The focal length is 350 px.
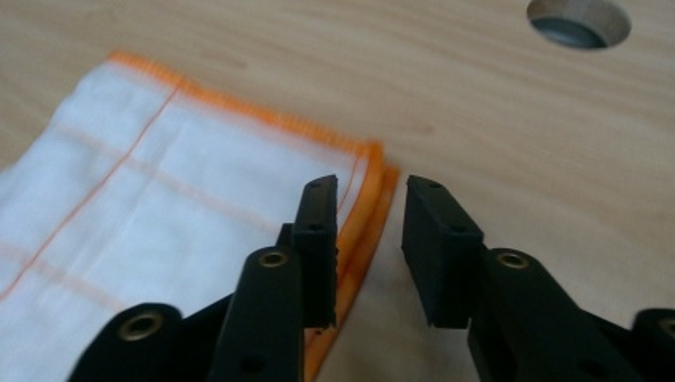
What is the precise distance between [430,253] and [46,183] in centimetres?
14.6

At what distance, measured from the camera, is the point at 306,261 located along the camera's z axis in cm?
7.5

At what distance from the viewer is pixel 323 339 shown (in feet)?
0.366

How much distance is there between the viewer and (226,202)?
0.130m

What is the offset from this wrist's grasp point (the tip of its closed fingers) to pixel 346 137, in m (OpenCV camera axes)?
(-0.005, -0.029, 0.035)

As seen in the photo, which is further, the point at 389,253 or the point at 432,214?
the point at 389,253

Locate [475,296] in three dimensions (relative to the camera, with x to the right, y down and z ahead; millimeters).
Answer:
(29, 22, 73)

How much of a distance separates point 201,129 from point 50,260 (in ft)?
0.234

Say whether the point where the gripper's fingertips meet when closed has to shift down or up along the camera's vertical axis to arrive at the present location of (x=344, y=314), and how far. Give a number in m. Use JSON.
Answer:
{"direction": "down", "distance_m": 0.035}

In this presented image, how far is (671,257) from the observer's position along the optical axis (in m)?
0.120

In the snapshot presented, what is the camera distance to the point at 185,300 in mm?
105

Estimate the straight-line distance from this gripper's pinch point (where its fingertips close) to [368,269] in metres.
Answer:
0.024

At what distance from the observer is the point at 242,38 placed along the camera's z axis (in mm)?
186

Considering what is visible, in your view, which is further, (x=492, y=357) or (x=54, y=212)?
(x=54, y=212)

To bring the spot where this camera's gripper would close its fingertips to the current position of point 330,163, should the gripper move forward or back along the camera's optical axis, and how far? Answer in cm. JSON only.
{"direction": "forward", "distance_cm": 2.4}

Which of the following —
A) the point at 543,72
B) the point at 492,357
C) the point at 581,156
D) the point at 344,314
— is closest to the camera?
the point at 492,357

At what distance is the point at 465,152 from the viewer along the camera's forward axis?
14.5 cm

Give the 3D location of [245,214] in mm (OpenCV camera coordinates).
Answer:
(-33, 9, 127)

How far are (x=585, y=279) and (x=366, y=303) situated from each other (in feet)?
0.247

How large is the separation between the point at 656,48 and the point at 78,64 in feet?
0.966

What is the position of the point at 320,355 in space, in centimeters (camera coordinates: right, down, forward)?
(-0.5, 5.2, 10.9)

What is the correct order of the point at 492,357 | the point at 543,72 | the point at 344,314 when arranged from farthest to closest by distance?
the point at 543,72
the point at 344,314
the point at 492,357

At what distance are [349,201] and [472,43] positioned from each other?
11.2cm

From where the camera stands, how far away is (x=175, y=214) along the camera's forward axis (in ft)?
0.418

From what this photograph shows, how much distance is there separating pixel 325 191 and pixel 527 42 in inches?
5.99

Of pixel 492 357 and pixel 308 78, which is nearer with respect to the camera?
pixel 492 357

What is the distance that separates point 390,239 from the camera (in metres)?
0.128
